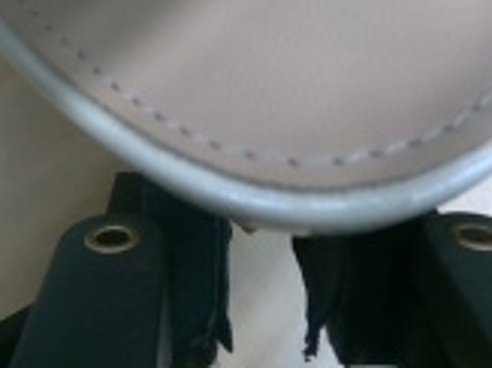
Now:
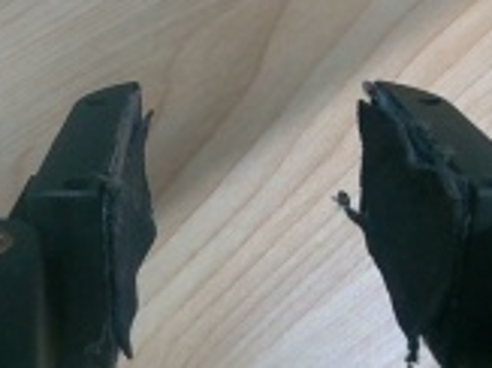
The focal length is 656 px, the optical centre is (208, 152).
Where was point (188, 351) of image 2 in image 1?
out of view
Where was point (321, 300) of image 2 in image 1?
out of view
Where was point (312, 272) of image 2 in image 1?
out of view
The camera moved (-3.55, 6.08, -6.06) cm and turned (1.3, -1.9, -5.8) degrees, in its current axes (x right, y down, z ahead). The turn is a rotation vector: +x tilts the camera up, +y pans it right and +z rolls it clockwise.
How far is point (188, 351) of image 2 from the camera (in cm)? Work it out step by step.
Match in image 1: out of view, so can't triangulate
Depth ≈ 18.1 cm
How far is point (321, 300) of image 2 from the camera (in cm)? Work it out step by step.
Match in image 1: out of view, so can't triangulate
Depth ≈ 18.6 cm
